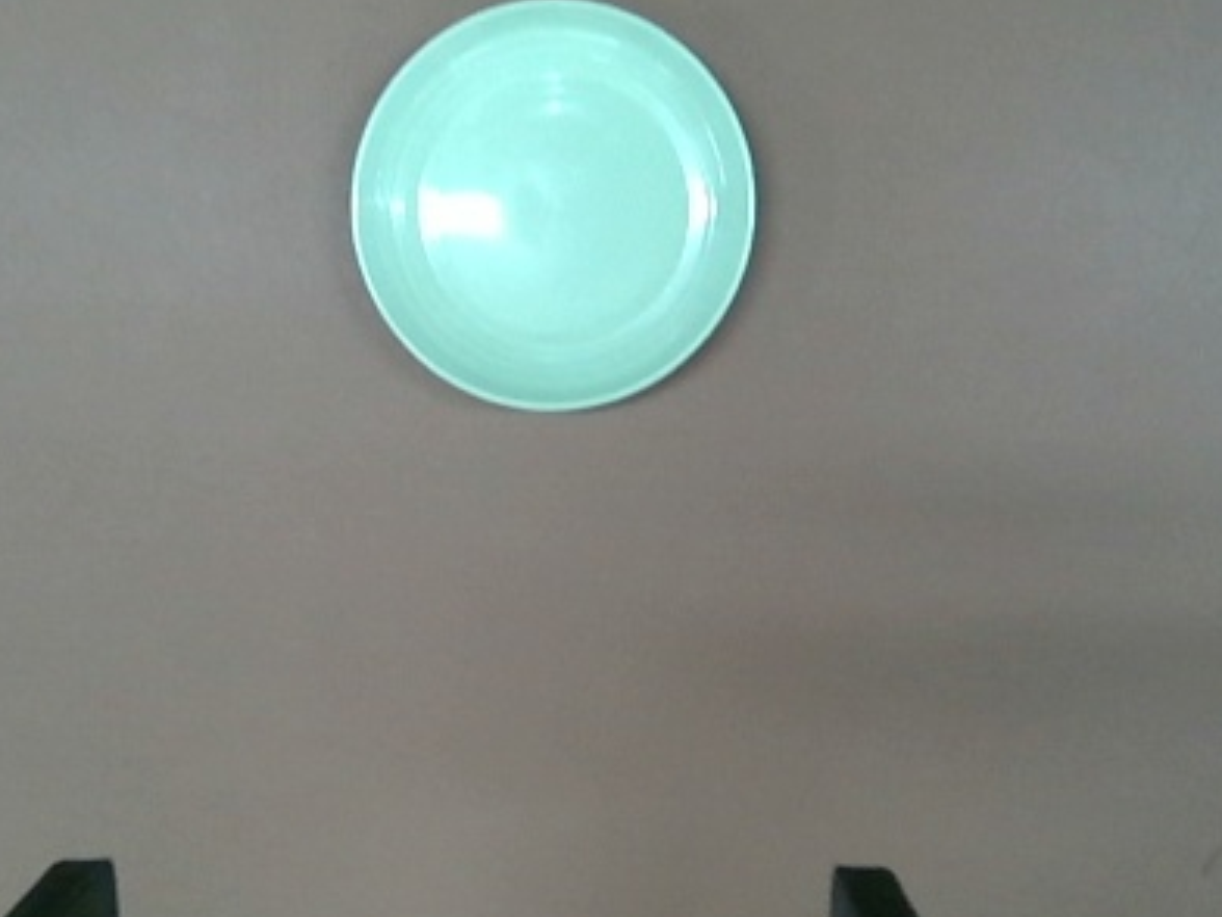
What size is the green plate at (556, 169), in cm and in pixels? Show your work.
Actual size ≈ 19.9 cm
Edge pixels: (553, 1), (553, 410)
Size in the image = 410 - 1 = 409 px
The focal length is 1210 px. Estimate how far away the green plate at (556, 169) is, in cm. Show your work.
Depth = focal length × actual size / size in the image = 1210 × 19.9 / 409 = 58.9 cm
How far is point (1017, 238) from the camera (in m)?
0.609
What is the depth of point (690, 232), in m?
0.613
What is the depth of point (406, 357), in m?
0.632
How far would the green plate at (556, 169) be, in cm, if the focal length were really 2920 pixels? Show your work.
Depth = focal length × actual size / size in the image = 2920 × 19.9 / 409 = 142.1 cm
